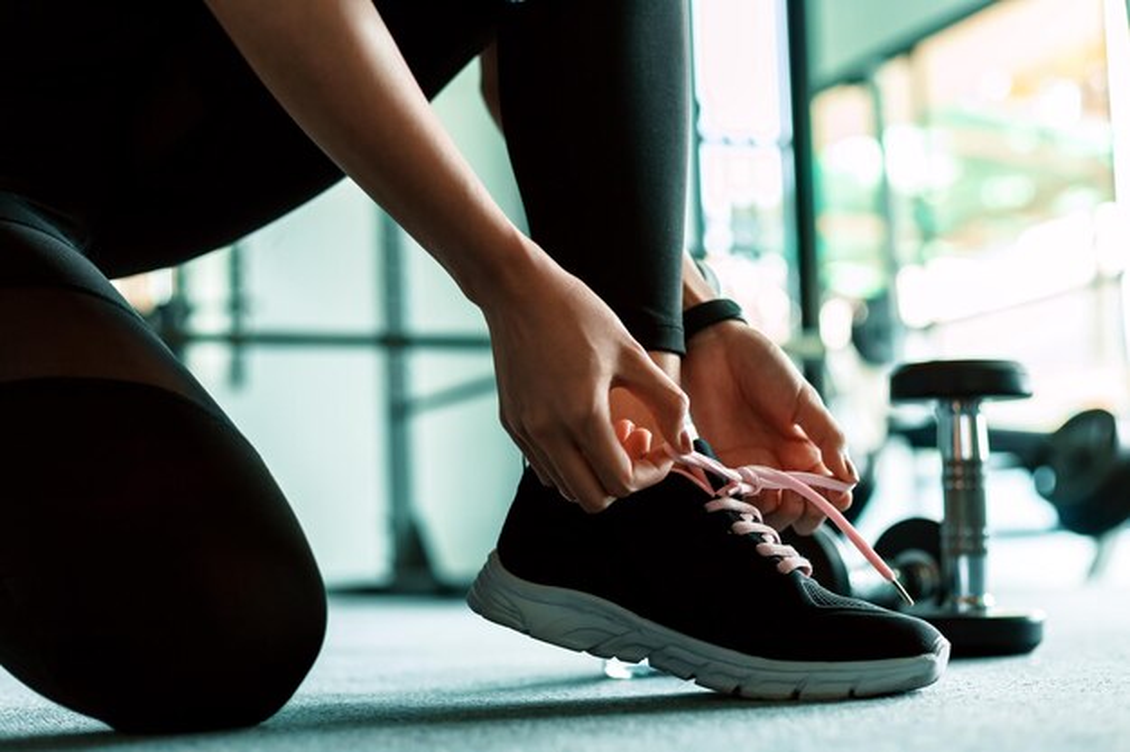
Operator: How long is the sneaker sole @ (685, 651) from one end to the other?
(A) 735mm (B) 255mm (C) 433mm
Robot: B
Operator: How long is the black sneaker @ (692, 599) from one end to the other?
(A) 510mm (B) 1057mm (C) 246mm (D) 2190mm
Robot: C
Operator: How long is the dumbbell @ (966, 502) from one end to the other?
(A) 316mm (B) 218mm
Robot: B
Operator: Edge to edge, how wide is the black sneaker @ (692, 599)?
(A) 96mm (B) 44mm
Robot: A
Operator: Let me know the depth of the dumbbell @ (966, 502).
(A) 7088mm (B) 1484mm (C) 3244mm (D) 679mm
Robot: B
